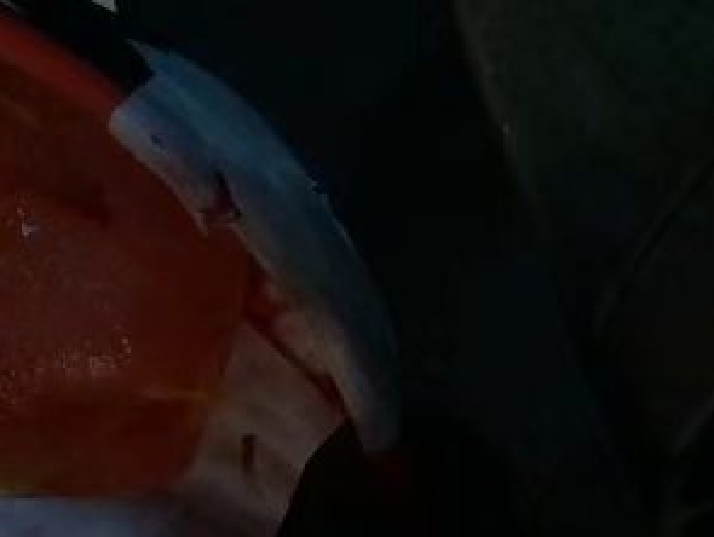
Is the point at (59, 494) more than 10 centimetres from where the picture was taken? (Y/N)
Y.

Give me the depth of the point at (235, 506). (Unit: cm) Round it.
13 centimetres.

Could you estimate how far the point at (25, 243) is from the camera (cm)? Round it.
12 centimetres.

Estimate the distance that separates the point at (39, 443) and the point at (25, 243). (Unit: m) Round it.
0.03 metres.

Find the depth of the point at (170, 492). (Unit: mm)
138 millimetres.

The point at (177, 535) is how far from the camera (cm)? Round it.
14 centimetres.

